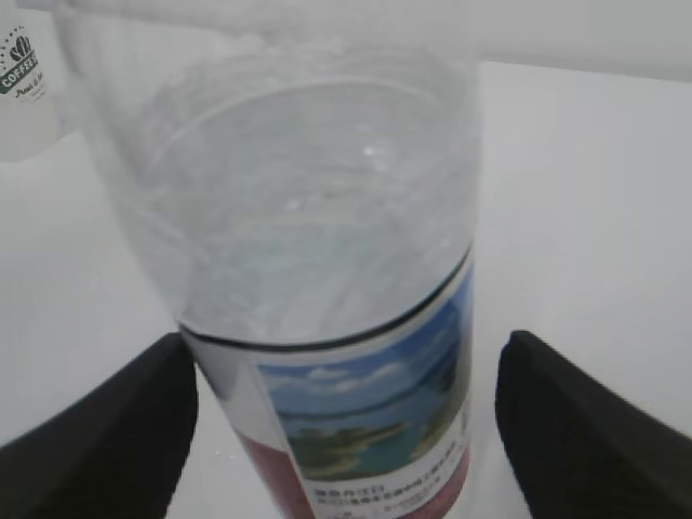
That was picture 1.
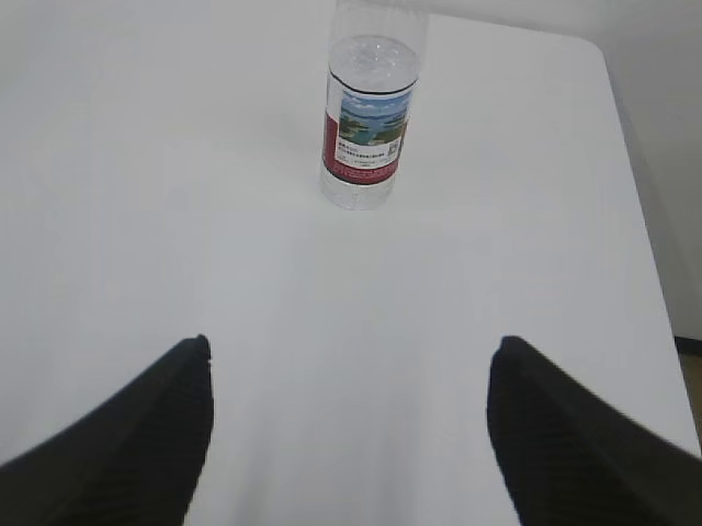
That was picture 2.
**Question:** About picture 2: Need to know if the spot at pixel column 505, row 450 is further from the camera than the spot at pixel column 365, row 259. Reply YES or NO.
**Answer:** NO.

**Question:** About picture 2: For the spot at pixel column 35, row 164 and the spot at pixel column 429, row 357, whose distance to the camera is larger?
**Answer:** That's the spot at pixel column 35, row 164.

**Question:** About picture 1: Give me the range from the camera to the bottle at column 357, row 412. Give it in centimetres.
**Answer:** Roughly 10 centimeters from the viewpoint.

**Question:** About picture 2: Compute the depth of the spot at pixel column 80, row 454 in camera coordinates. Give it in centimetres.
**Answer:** About 7 centimeters.

